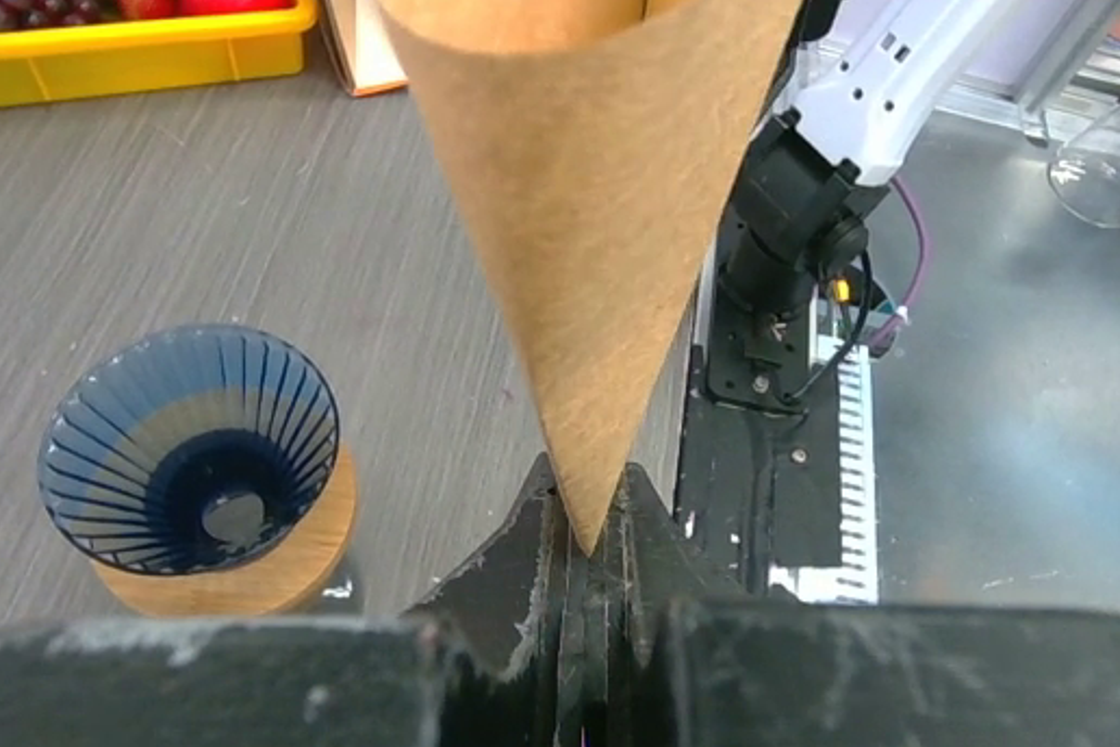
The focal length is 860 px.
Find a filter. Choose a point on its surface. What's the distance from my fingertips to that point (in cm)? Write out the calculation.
Where the fingertips would meet: pixel (590, 476), depth ≈ 14.9 cm
Filter: pixel (185, 454), depth ≈ 33.4 cm
Forward = object depth - fingertip depth = 33.4 - 14.9 = 18.5 cm
Right of the fingertips ≈ -16.4 cm
Down from the fingertips ≈ 1.5 cm
Distance = sqrt(forward^2 + right^2 + down^2) = sqrt(18.5^2 + (-16.4)^2 + 1.5^2) = 24.8 cm
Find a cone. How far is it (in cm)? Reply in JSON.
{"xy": [591, 192], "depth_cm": 6.5}
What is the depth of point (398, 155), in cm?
62.5
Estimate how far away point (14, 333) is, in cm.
49.9
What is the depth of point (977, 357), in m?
0.62
